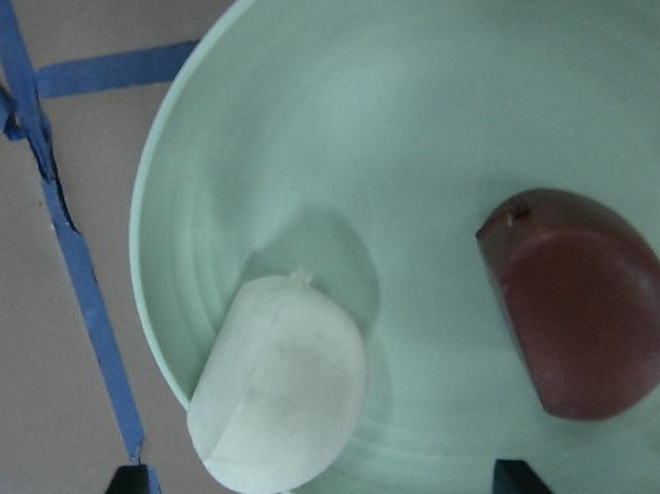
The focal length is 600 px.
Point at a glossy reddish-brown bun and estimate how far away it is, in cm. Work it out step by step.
Location: (582, 306)
Edges: (539, 189), (632, 404)
Apparent size = √((632 − 539)² + (404 − 189)²) = 234 px
Actual size ≈ 6.2 cm
Distance from the camera = focal length × actual size / apparent size = 600 × 6.2 / 234 = 15.9 cm
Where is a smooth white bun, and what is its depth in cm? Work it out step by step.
Location: (281, 390)
Edges: (239, 492), (324, 293)
Apparent size = √((324 − 239)² + (492 − 293)²) = 216 px
Actual size ≈ 6.3 cm
Distance from the camera = focal length × actual size / apparent size = 600 × 6.3 / 216 = 17.5 cm
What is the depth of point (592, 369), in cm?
15.3
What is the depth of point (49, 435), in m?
0.252
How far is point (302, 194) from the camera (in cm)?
18.3
